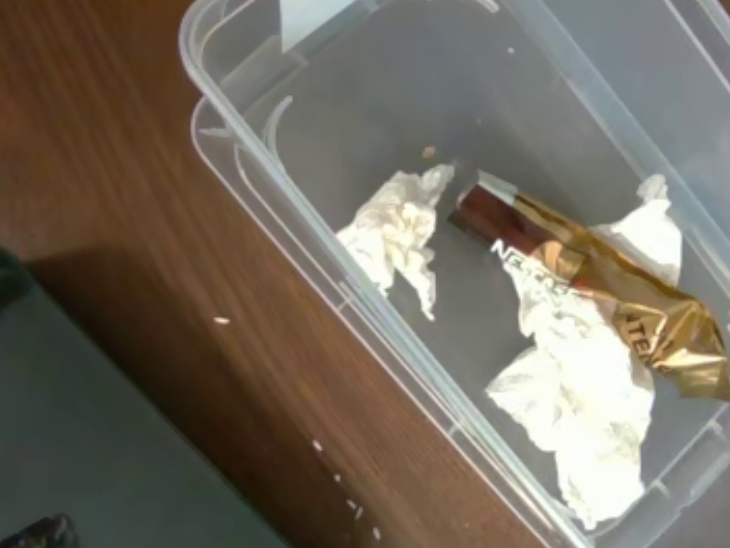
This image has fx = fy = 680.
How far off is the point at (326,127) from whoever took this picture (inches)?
~13.8 in.

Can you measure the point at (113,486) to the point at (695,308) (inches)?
~11.5 in.

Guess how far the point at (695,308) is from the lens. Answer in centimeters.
~31.8 cm.

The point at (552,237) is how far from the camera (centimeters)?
~32.0 cm.

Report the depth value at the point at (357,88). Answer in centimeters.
~35.4 cm.

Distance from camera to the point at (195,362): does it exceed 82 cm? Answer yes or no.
No.

